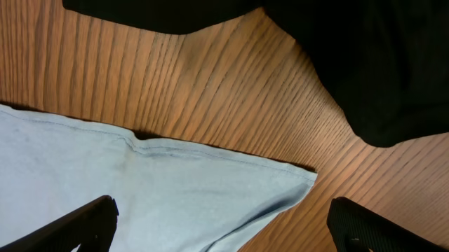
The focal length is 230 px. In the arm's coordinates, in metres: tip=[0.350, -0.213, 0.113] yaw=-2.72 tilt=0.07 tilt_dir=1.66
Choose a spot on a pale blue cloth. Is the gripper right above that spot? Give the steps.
Pale blue cloth: at (200, 194)
Going straight down, the gripper lands at: (226, 100)
Gap right in the picture ~ -0.028 m
Gap up in the picture ~ -0.111 m
Picture right, in the arm's axes = (cos(yaw), sin(yaw)) = (cos(-2.72), sin(-2.72)) = (-0.912, -0.409)
Picture up, in the arm's axes = (-sin(yaw), cos(yaw)) = (0.409, -0.912)
Move = gap right * picture right + gap up * picture up = -0.028 * (-0.912, -0.409) + (-0.111) * (0.409, -0.912) = (-0.020, 0.113) m
Target = tip + move = (0.350, -0.213) + (-0.020, 0.113) = (0.330, -0.100) m
Length of the move = sqrt((-0.020)**2 + 0.113**2) = 0.115 m
Lined up (within 0.02 m)? 0.115 >= 0.02, so no
